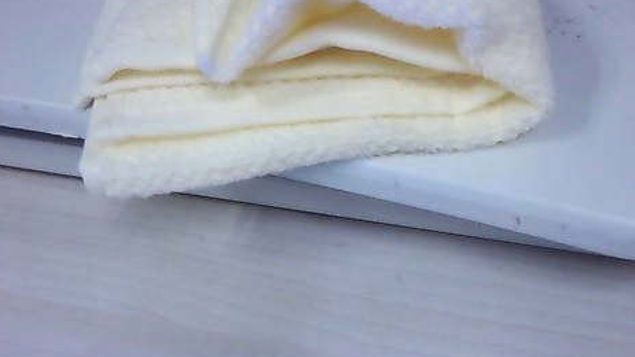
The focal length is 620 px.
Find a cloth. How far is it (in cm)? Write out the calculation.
Location: (267, 44)
Edges: (84, 67), (537, 1)
Size in the image = √((537 − 84)² + (67 − 1)²) = 458 px
Actual size ≈ 18.1 cm
Distance = focal length × actual size / size in the image = 620 × 18.1 / 458 = 24.5 cm
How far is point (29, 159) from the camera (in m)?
0.32
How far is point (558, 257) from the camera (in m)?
0.29
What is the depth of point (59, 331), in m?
0.27
